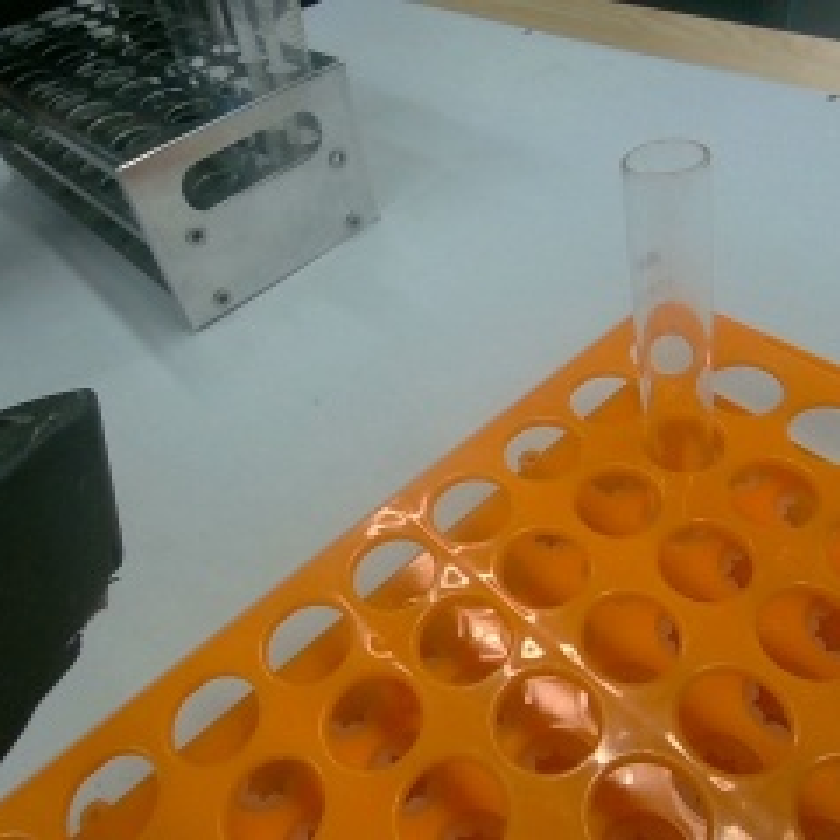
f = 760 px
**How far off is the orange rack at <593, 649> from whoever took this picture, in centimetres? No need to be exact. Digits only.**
14

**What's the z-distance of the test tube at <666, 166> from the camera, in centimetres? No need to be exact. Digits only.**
13

